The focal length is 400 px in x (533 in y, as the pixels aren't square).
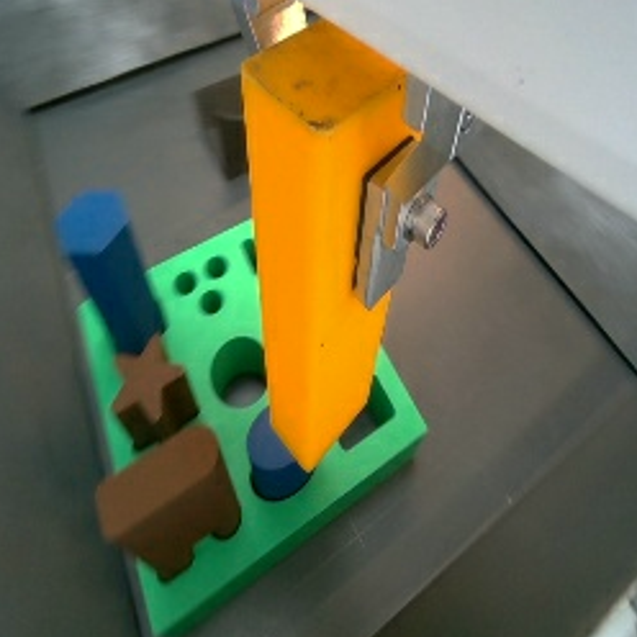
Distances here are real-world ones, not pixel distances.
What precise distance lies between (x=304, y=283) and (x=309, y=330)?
1.6 cm

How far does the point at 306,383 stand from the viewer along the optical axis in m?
0.165

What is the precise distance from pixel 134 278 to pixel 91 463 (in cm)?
13.7

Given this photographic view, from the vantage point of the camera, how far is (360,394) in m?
0.213

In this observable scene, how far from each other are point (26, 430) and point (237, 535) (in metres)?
0.186

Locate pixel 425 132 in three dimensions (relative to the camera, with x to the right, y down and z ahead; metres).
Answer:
(0.029, -0.038, 0.110)

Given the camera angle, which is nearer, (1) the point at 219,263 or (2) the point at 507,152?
(1) the point at 219,263

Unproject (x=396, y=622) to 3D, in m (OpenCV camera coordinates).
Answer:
(0.060, 0.175, 0.305)

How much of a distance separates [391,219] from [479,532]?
30.4 centimetres

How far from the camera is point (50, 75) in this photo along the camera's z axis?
55.3cm

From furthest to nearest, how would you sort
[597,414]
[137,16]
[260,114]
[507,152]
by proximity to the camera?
[137,16], [507,152], [597,414], [260,114]

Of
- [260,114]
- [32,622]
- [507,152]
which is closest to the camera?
[260,114]

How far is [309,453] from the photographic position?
7.97 inches

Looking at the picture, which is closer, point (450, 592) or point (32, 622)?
point (32, 622)

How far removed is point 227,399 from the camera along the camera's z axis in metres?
0.385

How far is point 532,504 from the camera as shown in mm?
335

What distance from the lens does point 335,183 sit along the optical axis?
0.360 ft

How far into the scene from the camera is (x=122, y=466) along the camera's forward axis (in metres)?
0.306

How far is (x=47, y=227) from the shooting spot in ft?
1.503

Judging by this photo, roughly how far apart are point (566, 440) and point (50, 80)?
720mm

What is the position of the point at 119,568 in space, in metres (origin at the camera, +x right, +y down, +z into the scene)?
(-0.159, 0.150, 0.313)

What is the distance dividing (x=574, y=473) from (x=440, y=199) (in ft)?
0.934

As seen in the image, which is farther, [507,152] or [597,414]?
[507,152]
